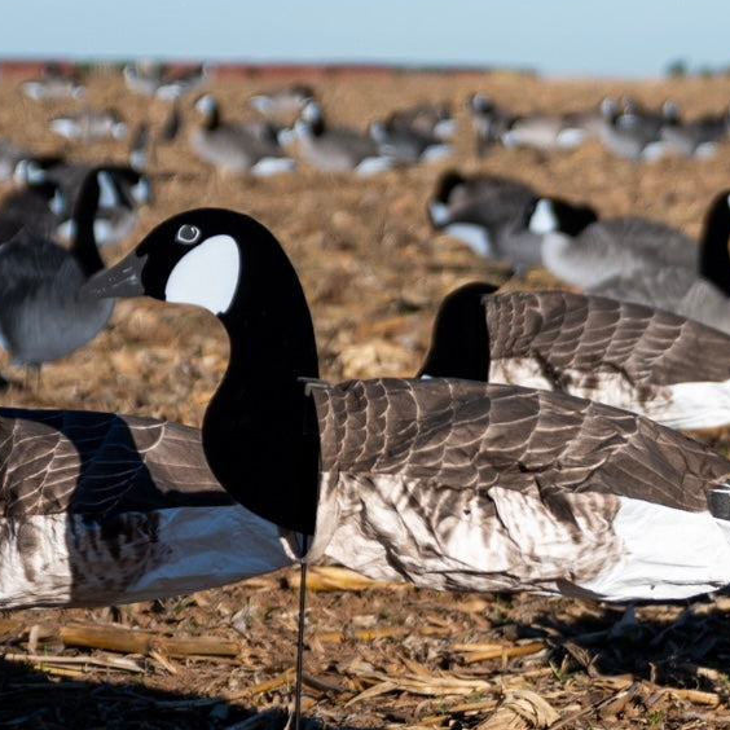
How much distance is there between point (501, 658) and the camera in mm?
7966

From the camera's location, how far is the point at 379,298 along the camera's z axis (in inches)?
673

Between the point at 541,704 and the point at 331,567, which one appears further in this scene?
the point at 331,567

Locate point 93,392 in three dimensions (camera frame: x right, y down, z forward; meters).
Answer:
(-2.26, 0.23, 12.88)

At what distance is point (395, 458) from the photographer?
21.5 ft

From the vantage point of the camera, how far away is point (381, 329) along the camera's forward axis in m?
15.0

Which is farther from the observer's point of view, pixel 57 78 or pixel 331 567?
pixel 57 78

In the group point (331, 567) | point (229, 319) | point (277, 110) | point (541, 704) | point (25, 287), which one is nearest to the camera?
point (229, 319)

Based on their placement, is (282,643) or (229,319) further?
(282,643)

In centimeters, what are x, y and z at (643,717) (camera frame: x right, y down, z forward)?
(132, 166, 719)

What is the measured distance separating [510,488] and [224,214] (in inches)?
67.5

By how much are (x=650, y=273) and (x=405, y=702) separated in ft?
25.4

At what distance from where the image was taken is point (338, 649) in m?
8.09

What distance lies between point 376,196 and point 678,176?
7536 millimetres

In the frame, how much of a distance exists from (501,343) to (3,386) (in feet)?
16.9

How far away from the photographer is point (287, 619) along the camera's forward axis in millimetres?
8438

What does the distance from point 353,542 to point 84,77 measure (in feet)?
181

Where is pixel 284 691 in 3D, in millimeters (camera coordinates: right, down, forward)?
(-400, 1612, 7534)

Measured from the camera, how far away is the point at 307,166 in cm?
3433

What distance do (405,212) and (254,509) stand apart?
758 inches

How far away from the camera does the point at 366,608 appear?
340 inches

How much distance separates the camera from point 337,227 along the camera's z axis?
74.7 ft

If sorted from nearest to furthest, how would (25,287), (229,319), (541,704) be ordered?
(229,319)
(541,704)
(25,287)
